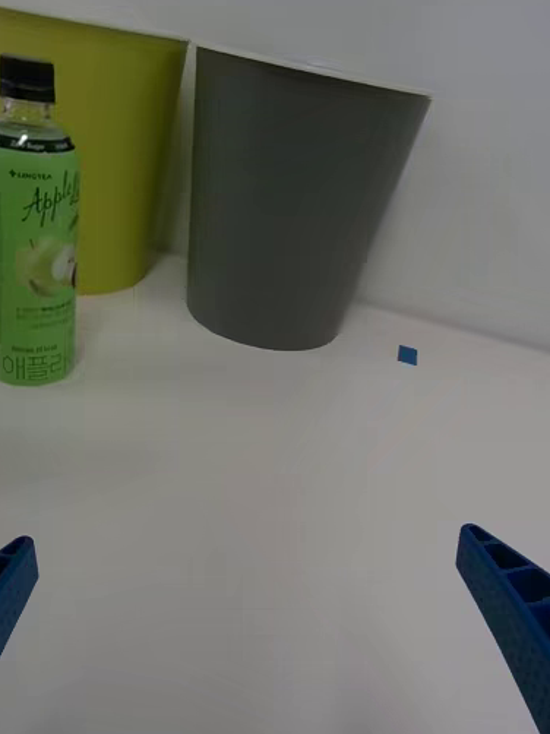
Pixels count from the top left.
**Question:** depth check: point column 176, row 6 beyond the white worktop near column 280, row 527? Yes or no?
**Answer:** yes

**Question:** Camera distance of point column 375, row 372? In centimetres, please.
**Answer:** ~52.7 centimetres

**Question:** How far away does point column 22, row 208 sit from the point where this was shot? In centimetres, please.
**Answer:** ~33.6 centimetres

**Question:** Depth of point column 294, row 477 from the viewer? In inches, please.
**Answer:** ~14.8 inches

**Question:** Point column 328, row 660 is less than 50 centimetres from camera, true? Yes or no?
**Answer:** yes

